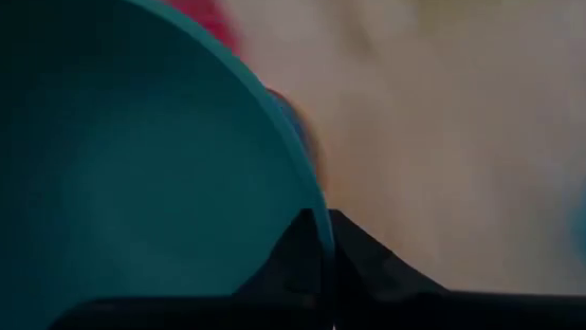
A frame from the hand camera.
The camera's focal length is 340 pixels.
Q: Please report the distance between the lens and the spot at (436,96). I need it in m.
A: 0.287 m
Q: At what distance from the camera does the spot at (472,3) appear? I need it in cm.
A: 29.9 cm
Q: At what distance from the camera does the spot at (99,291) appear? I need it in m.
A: 0.141 m
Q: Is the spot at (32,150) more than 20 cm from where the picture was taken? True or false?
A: false
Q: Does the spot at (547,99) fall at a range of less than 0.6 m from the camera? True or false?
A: true
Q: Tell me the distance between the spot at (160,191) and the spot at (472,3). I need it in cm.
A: 30.5 cm
